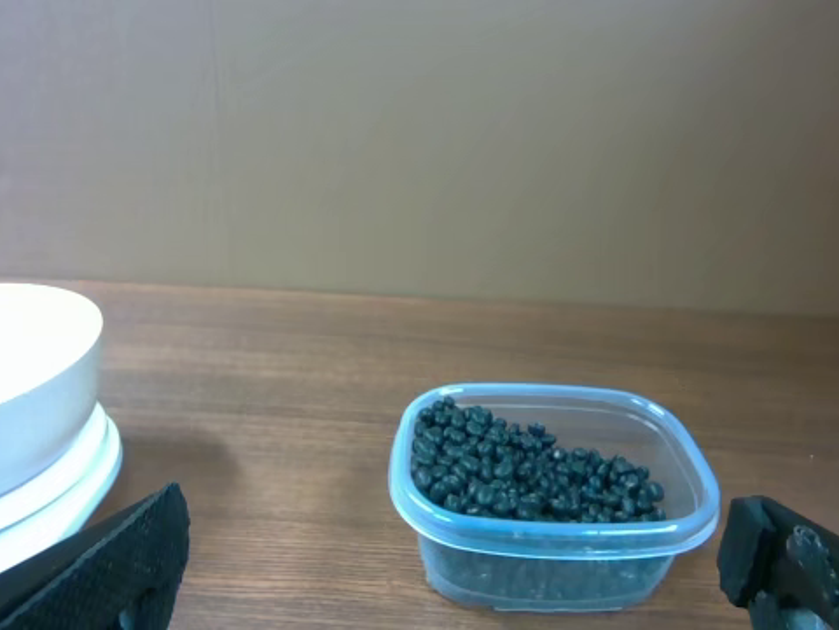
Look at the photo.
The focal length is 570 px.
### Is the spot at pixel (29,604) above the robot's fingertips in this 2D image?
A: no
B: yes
A

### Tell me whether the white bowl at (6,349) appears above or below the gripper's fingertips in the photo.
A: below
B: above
B

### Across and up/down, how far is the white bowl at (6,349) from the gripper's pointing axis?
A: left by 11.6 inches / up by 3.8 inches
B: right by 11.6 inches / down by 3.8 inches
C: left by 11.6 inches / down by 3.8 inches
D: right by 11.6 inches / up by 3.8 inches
C

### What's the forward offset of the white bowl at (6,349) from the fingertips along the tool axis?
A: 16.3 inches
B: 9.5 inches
B

